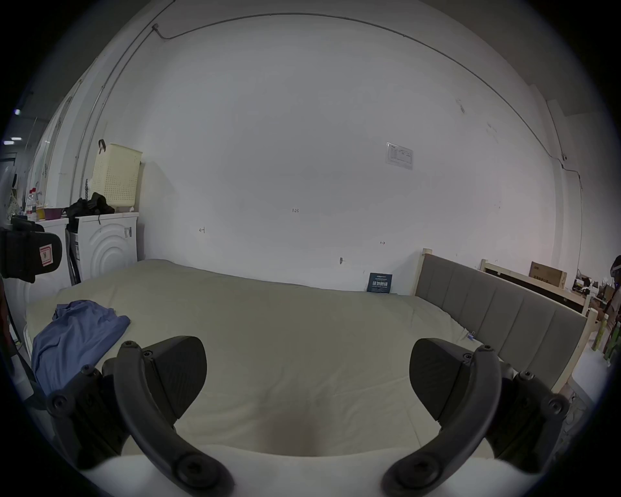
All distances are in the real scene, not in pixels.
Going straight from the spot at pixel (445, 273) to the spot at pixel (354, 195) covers 29.6 inches.
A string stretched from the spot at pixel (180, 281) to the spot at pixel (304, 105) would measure 54.5 inches.
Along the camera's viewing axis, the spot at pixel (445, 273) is 35.0 inches out.
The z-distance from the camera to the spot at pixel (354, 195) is 45.3 inches.
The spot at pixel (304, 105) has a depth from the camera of 40.6 inches.
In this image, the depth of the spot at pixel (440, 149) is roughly 43.4 inches.
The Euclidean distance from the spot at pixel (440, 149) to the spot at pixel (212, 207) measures 70.6 inches.
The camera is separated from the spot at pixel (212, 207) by 44.5 inches.
